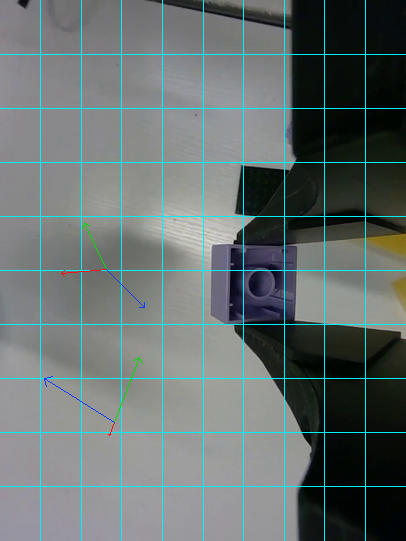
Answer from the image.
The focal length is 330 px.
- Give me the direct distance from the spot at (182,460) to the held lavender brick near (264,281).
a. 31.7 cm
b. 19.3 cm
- a.
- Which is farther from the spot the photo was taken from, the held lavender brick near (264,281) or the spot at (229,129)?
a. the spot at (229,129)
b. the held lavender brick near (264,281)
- a.
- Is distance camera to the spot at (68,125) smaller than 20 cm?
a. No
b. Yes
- a.
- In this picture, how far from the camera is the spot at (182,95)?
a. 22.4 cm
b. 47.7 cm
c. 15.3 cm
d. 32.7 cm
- d.
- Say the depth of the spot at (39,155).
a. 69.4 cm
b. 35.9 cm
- b.
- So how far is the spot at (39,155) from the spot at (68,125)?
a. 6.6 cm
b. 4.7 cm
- b.
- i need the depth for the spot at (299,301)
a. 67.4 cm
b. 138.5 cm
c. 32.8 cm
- c.
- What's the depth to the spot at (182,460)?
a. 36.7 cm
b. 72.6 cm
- a.
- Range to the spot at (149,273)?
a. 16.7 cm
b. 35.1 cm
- b.
